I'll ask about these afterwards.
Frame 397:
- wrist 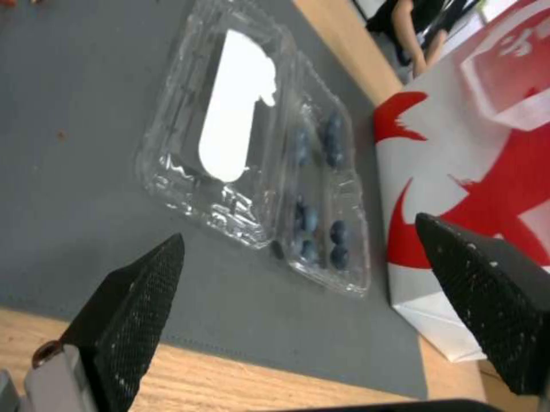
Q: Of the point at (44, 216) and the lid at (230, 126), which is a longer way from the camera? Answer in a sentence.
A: The lid at (230, 126) is farther.
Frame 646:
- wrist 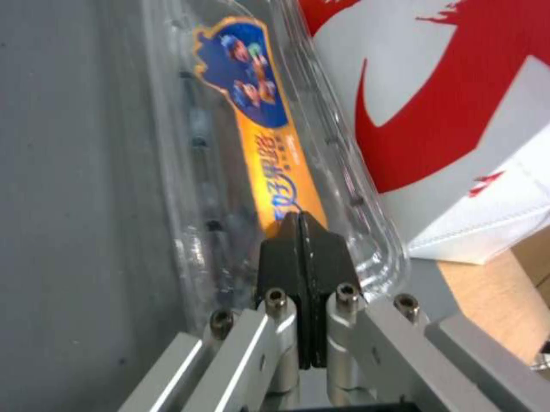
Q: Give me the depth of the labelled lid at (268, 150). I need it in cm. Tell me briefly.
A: Close to 17.4 cm.
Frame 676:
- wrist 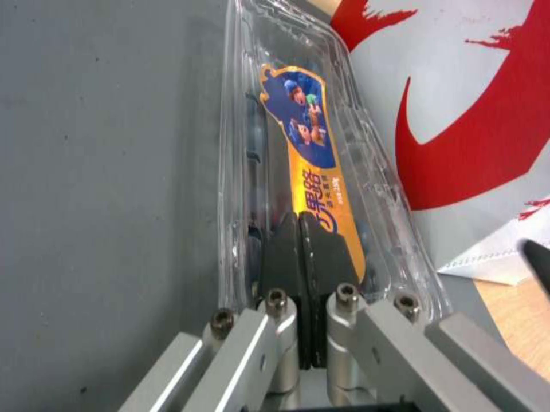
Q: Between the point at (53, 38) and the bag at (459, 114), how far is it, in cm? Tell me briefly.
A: approx 27.8 cm
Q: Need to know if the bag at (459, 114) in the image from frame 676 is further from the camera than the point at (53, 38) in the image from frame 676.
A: yes
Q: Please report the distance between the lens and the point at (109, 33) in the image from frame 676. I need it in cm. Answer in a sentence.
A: It's roughly 15.8 cm from the lens.
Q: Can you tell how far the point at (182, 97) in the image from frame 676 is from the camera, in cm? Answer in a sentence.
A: Its depth is about 16.7 cm.
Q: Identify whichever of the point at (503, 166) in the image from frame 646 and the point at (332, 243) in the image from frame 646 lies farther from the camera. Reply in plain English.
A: The point at (503, 166) in the image from frame 646, by depth.
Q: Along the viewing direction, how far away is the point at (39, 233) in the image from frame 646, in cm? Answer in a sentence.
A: I'd say 10.3 cm.
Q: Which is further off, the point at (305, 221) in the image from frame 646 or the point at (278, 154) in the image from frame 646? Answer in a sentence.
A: I think the point at (278, 154) in the image from frame 646.
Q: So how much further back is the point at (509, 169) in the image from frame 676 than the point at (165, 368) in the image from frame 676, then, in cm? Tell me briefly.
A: Around 12.3 cm deeper.
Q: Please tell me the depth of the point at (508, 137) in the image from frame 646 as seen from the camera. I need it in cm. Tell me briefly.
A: Approximately 17.4 cm.
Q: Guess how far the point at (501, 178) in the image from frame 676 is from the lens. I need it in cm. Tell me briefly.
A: Estimated at 20.3 cm.
